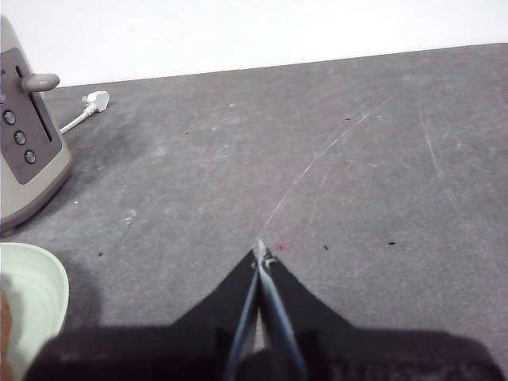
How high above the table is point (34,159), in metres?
Measured up from the table, point (34,159) is at 0.058 meters.
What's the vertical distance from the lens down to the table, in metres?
The lens's height over the table is 0.214 meters.
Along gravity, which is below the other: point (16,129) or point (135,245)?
Of point (16,129) and point (135,245), point (135,245) is lower.
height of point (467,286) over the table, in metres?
Measured up from the table, point (467,286) is at 0.000 meters.
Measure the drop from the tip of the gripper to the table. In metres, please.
To bring its tips level with the table, the hand must descend 0.117 meters.
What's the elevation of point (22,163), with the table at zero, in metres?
Relative to the table, the height of point (22,163) is 0.062 meters.
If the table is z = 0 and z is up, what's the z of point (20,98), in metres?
Point (20,98) is 0.114 meters above the table.
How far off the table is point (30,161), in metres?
Measured up from the table, point (30,161) is at 0.059 meters.
